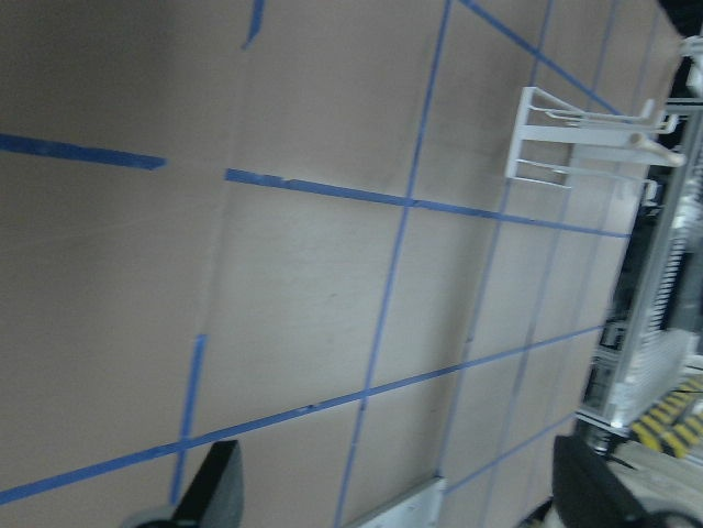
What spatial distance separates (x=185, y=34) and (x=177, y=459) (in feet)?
1.236

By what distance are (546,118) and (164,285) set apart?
0.647 meters

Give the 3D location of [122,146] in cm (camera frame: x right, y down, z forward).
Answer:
(-17.0, -8.7, 37.2)

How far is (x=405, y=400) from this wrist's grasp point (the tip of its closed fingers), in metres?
0.617

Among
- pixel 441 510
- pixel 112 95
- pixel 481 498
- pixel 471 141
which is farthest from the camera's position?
pixel 481 498

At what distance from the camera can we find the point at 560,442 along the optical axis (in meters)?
0.141

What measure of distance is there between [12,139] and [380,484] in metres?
0.650

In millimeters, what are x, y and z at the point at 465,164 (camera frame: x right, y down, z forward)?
(155, -142, 715)

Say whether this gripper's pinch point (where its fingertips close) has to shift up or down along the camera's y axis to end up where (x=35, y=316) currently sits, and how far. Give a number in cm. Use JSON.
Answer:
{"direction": "up", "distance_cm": 2.3}

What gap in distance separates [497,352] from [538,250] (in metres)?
0.195

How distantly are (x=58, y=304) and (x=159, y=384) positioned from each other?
0.123 meters

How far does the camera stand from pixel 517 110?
75.6 cm

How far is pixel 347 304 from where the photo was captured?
0.630 meters

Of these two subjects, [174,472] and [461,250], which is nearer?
[174,472]

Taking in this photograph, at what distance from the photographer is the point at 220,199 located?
0.454 meters

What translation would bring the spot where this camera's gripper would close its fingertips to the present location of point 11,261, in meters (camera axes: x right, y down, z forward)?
(-0.236, -0.061, 0.171)

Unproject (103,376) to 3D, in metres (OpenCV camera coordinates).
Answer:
(-0.200, 0.088, 0.405)

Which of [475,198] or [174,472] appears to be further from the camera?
[475,198]

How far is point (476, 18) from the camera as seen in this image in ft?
2.108

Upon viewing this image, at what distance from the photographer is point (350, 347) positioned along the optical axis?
0.656m

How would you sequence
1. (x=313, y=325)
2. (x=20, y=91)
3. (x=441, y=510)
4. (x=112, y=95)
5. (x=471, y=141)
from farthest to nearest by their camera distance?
(x=441, y=510) → (x=471, y=141) → (x=313, y=325) → (x=112, y=95) → (x=20, y=91)

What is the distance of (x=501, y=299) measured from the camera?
86.1 centimetres

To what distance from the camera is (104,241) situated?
0.379m

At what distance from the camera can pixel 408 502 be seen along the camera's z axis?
79.5 cm

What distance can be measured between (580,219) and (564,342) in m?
0.254

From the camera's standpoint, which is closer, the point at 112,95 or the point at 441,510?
the point at 112,95

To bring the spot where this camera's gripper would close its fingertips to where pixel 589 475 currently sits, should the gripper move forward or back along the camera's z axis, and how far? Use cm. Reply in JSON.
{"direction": "back", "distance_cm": 3.7}
